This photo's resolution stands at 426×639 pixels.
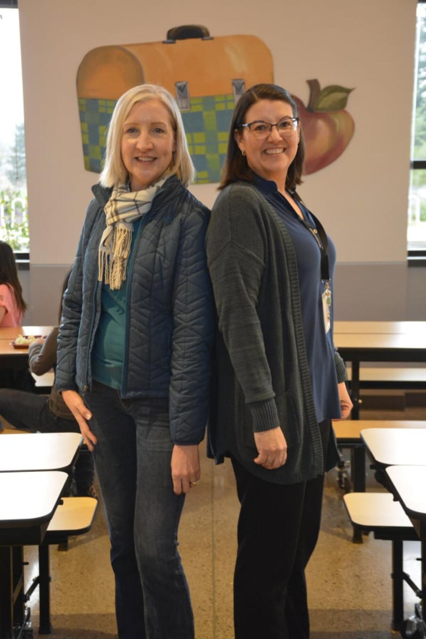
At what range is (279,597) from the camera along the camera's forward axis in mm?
1563

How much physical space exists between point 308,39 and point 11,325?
2938 mm

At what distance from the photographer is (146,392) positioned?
5.00 feet

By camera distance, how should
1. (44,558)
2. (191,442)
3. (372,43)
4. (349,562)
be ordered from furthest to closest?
(372,43), (349,562), (44,558), (191,442)

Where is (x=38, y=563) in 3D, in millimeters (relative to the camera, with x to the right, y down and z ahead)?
(-625, 874, 2523)

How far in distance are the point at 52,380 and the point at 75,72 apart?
267cm

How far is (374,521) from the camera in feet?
6.59

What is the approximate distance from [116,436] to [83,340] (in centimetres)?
23

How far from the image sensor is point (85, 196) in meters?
5.35

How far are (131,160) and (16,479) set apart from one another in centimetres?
78

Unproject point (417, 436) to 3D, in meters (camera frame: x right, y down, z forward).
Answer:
(0.56, 0.32, 1.92)

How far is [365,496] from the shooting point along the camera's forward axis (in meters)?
2.20

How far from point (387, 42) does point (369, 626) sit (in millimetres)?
4148

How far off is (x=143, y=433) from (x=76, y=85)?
4.25 meters

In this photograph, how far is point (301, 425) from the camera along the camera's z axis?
4.78 ft

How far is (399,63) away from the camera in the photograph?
5.07m

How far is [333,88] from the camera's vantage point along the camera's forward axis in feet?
16.8

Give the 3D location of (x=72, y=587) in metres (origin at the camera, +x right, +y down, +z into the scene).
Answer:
(-0.50, 0.95, 2.51)

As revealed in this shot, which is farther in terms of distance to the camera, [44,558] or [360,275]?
[360,275]

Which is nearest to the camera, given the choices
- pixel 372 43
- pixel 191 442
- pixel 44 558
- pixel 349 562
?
pixel 191 442

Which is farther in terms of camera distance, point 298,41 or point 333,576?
point 298,41

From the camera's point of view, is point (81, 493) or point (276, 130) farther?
point (81, 493)

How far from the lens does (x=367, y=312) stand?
5.39 meters
